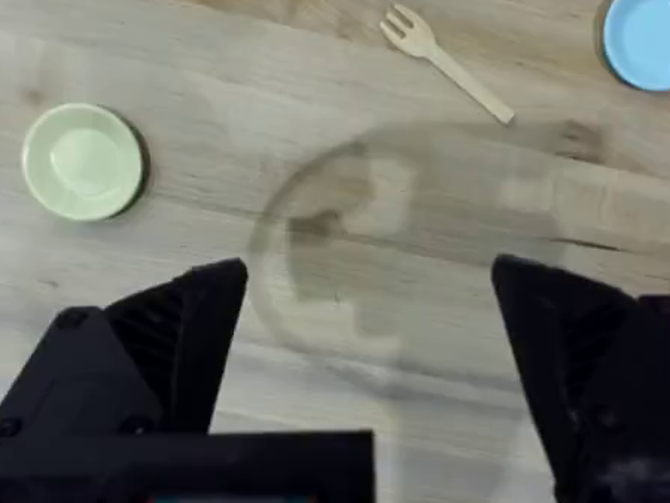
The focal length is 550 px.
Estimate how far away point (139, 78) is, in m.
0.375
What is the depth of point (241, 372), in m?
0.404
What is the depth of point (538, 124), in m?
0.392
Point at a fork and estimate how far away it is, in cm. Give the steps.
Position in the image: (444, 61)
Edge pixels: (387, 11), (493, 117)
Size in the image = √((493 − 387)² + (117 − 11)²) = 150 px
True size ≈ 10.5 cm
Depth = focal length × true size / size in the image = 550 × 10.5 / 150 = 38.5 cm
